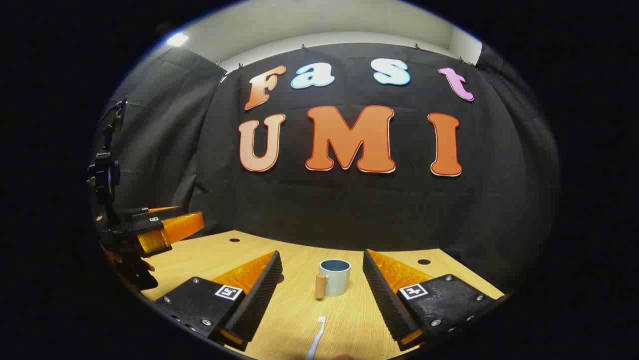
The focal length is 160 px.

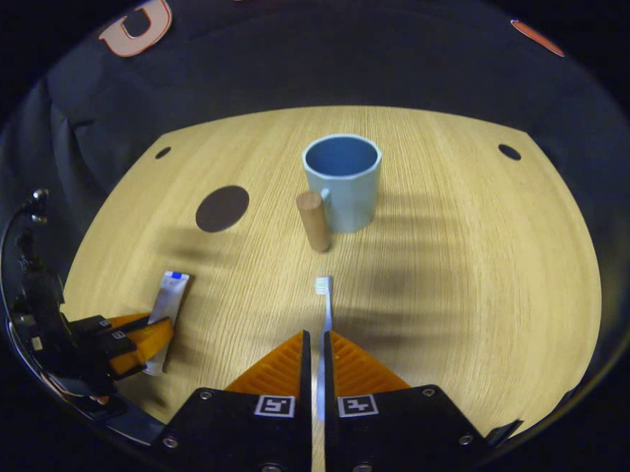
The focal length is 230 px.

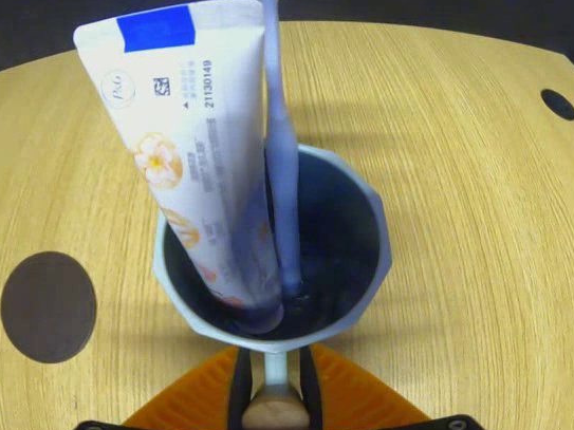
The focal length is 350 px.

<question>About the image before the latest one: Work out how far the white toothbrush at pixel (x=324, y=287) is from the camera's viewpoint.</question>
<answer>It's roughly 23.5 cm from the lens.</answer>
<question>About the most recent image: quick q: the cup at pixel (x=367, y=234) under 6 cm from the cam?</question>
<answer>no</answer>
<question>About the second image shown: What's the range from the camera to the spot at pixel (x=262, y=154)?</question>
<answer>Approximately 38.7 cm.</answer>
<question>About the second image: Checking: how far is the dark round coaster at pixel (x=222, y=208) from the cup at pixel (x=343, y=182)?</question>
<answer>Looks like 21.0 cm.</answer>
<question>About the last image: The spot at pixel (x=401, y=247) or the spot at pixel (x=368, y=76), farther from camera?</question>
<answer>The spot at pixel (x=368, y=76) is further away.</answer>
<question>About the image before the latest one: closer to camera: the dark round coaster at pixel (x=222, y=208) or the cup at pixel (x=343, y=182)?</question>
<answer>The cup, it seems.</answer>
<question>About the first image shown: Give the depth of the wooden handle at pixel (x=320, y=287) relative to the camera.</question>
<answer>About 28.5 cm.</answer>
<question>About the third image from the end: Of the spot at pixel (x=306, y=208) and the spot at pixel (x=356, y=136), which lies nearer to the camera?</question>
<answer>The spot at pixel (x=356, y=136) is closer to the camera.</answer>
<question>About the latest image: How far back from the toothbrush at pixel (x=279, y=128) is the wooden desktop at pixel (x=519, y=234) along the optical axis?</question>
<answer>It's 10.4 cm farther away.</answer>
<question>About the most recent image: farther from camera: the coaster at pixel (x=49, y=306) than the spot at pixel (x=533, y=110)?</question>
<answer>no</answer>
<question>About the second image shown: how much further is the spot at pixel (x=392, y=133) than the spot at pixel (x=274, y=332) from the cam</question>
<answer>Looks like 15.1 cm.</answer>
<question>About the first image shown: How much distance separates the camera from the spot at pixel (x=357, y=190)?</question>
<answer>The depth is 59.9 cm.</answer>
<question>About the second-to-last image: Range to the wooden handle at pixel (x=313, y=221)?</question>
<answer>It's about 19.6 cm away.</answer>
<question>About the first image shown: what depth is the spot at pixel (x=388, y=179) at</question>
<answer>About 56.3 cm from the camera.</answer>
